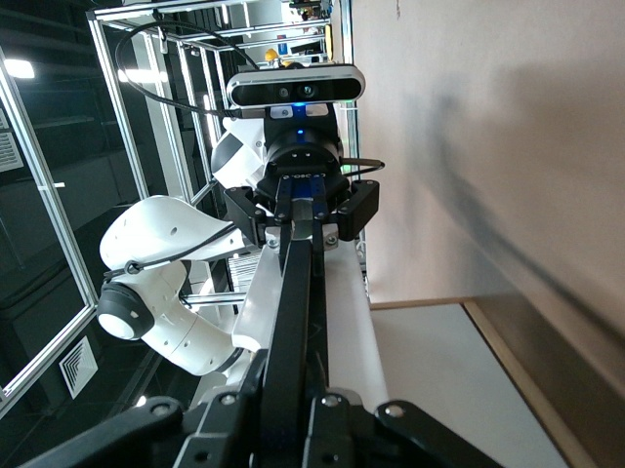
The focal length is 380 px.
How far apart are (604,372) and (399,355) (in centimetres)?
13.8

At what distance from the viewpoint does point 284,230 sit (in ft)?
0.81

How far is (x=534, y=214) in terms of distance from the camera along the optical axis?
0.24 m

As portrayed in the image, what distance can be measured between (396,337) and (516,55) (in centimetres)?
23.0

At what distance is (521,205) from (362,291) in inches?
5.13

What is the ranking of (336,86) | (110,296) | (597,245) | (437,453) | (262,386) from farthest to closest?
(110,296) > (336,86) > (597,245) > (262,386) > (437,453)

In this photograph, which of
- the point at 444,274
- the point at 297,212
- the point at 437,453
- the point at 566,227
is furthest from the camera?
the point at 444,274

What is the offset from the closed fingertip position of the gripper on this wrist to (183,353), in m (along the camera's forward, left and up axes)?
(0.574, 0.248, -0.172)

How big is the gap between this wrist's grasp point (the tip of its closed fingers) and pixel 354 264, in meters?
0.11

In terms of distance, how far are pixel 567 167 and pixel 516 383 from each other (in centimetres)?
15.2

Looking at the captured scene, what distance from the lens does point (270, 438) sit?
0.11m

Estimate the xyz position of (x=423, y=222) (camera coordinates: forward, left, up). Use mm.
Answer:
(541, -155, 18)

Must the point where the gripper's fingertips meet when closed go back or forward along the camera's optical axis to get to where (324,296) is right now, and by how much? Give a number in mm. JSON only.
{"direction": "forward", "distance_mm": 43}

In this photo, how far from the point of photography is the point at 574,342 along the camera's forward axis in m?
0.21

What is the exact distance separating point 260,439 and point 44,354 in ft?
5.06

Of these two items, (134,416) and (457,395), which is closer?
(134,416)

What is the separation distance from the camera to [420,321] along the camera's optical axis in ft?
1.13

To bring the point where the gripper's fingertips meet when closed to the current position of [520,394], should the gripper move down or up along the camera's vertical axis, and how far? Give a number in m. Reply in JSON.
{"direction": "down", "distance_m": 0.048}

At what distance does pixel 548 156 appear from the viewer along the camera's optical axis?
0.732ft

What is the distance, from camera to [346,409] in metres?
0.11

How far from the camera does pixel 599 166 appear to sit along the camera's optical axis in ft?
0.60

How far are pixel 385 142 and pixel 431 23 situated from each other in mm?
383

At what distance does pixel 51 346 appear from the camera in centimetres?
133.2

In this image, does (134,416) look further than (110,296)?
No

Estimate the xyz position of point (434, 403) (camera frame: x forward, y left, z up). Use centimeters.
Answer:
(25.2, -8.0, -11.3)

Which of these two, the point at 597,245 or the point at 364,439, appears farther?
the point at 597,245

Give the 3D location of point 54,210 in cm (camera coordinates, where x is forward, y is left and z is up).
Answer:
(148.8, 103.6, 10.2)
